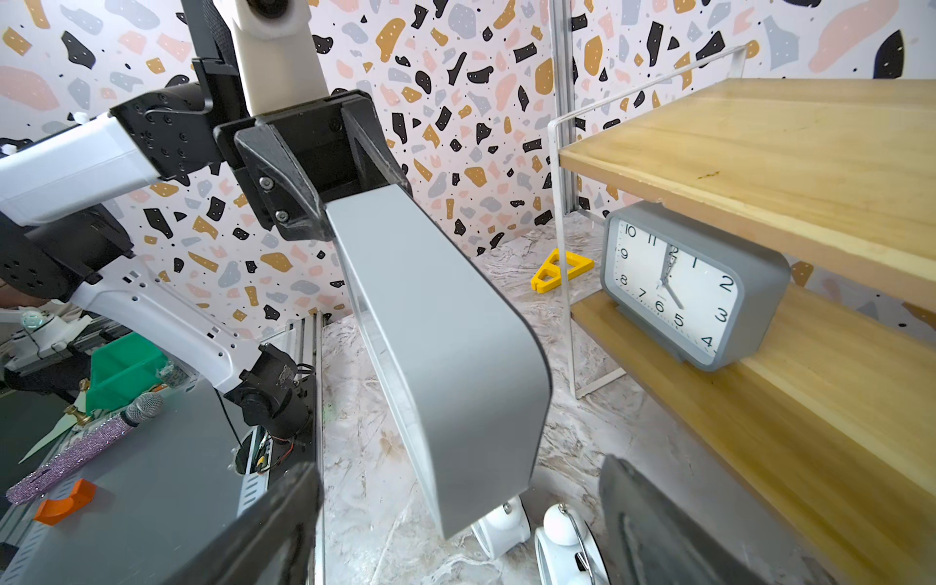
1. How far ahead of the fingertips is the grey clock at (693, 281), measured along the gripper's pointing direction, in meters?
Approximately 0.186 m.
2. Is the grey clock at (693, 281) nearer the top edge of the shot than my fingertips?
Yes.
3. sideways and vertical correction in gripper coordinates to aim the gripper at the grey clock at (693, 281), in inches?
Right by 7.5 in, down by 1.1 in.
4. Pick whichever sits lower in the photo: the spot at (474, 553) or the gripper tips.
The spot at (474, 553).
